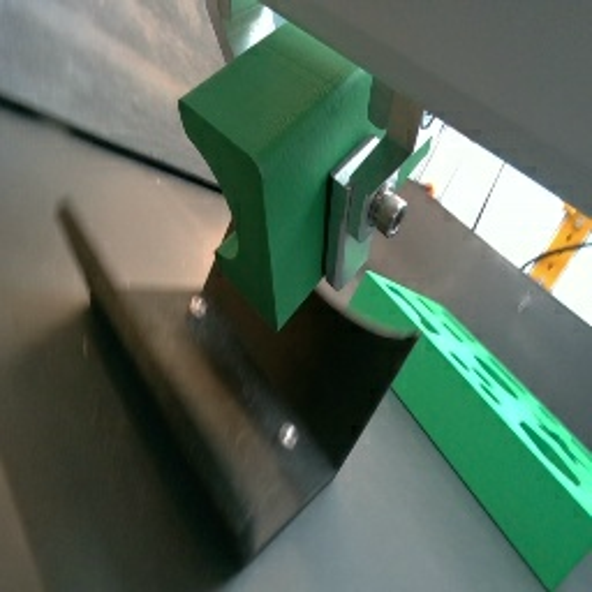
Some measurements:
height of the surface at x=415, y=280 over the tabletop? Its height is 5 cm.
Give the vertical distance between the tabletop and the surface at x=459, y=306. Its height is 6 cm.
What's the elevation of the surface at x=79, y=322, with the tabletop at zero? Its height is 0 cm.
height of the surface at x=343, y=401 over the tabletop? It's 3 cm up.
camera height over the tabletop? The camera is at 11 cm.
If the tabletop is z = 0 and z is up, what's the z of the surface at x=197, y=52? Its height is 9 cm.
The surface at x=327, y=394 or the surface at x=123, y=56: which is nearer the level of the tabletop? It's the surface at x=327, y=394.
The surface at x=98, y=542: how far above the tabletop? Its height is 0 cm.
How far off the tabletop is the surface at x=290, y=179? Its height is 9 cm.
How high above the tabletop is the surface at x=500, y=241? Its height is 16 cm.
